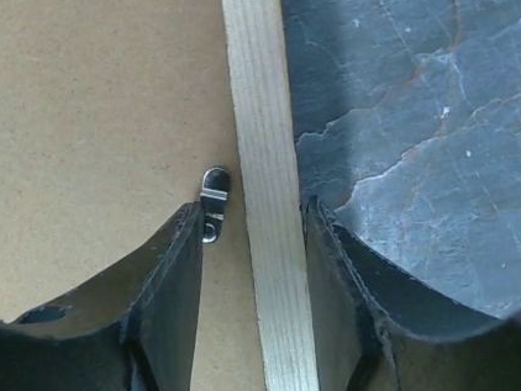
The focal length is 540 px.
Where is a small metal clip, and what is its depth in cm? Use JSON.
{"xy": [217, 176], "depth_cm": 15.7}
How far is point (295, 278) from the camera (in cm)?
15.3
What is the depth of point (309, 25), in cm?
15.3
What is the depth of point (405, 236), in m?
0.163
